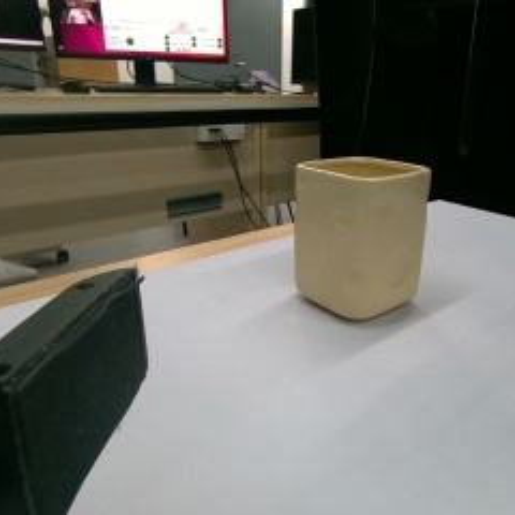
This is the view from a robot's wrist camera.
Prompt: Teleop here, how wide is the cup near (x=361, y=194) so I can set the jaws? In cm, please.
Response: Somewhere near 9.7 cm.

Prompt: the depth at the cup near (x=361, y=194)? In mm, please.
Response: The camera is 308 mm from the cup near (x=361, y=194).

